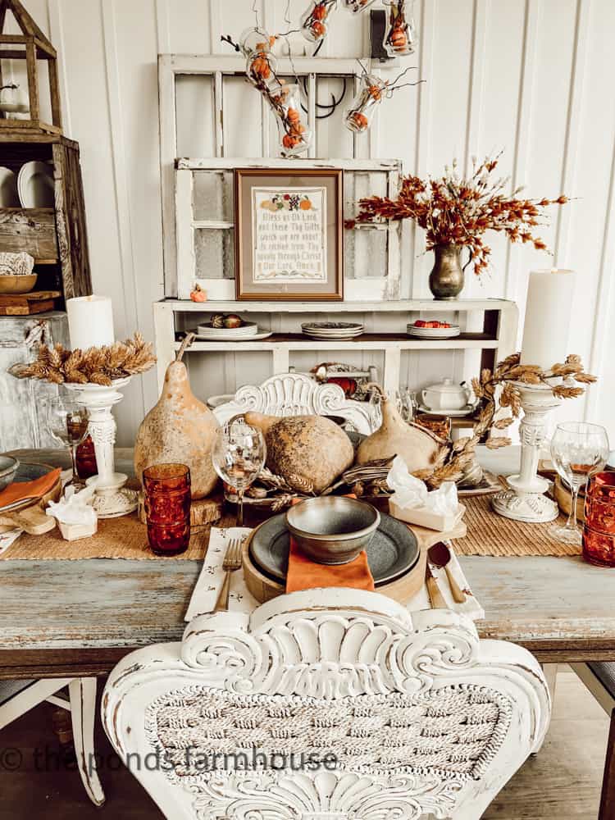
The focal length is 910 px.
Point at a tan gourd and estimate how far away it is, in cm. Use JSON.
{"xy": [179, 430], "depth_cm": 171.9}
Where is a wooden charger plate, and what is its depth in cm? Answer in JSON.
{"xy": [389, 589], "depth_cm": 136.8}
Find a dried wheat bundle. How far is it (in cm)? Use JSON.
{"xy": [508, 401], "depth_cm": 172.2}
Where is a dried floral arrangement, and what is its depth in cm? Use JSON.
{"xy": [462, 209], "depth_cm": 285.4}
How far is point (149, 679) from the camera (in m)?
1.09
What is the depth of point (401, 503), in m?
1.60
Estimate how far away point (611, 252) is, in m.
3.28
